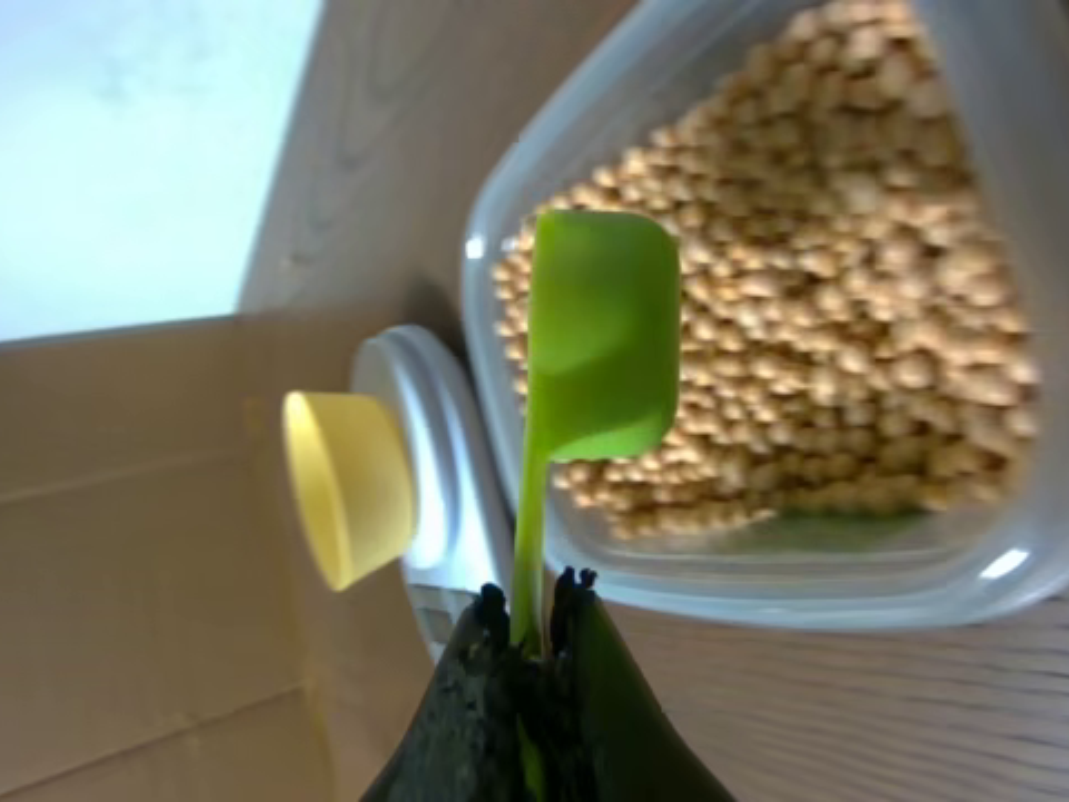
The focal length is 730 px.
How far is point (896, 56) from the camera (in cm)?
11.4
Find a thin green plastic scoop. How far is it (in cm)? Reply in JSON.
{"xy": [604, 297], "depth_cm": 11.2}
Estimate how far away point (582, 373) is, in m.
0.110
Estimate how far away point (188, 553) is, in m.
1.085
